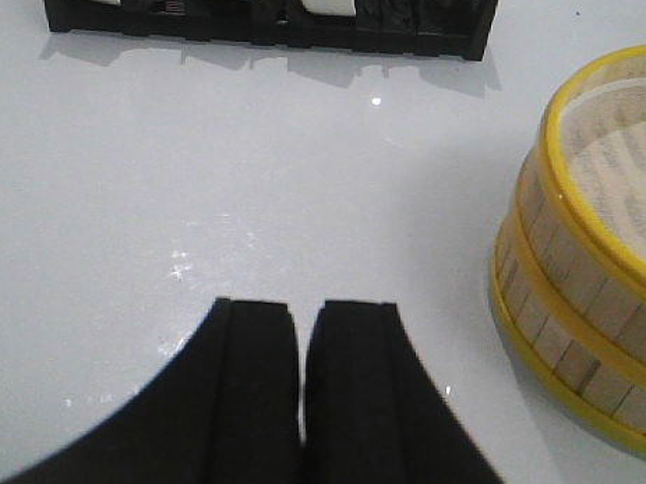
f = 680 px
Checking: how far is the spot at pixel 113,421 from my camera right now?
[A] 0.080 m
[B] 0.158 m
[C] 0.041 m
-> [A]
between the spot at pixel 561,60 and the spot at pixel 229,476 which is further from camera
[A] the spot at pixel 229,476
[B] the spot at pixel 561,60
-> [B]
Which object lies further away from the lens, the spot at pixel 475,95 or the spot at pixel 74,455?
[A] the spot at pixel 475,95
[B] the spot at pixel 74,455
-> [A]
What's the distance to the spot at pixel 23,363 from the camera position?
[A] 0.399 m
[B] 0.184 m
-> [A]
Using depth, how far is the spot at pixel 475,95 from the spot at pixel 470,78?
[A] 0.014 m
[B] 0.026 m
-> [B]
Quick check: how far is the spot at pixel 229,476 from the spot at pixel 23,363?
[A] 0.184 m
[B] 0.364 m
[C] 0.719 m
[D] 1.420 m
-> [B]
